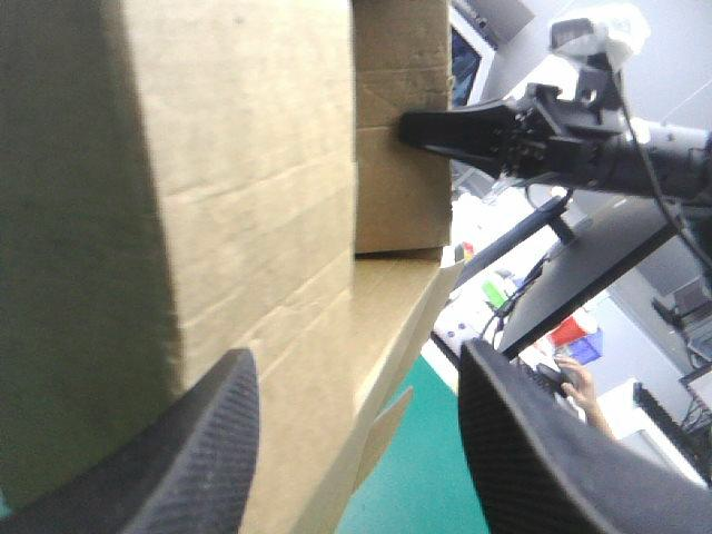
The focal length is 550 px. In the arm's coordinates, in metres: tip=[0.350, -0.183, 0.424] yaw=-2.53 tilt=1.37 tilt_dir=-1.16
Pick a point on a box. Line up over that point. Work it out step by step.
Box: pixel (145, 197)
Going straight down, the gripper lands: below the picture
Error right in the picture ≈ -0.059 m
Error up in the picture ≈ 0.005 m
Picture right, in the arm's axes = (cos(yaw), sin(yaw)) = (cos(-2.53), sin(-2.53)) = (-0.819, -0.574)
Picture up, in the arm's axes = (-sin(yaw), cos(yaw)) = (0.574, -0.819)
Move = error right · picture right + error up · picture up = -0.059 · (-0.819, -0.574) + 0.005 · (0.574, -0.819) = (0.051, 0.030) m
Goal = tip + move = (0.350, -0.183) + (0.051, 0.030) = (0.401, -0.153) m
Distance to move = √(0.051² + 0.030²) = 0.059 m
Already lined up (within 0.02 m)? 0.059 ≥ 0.02, so no
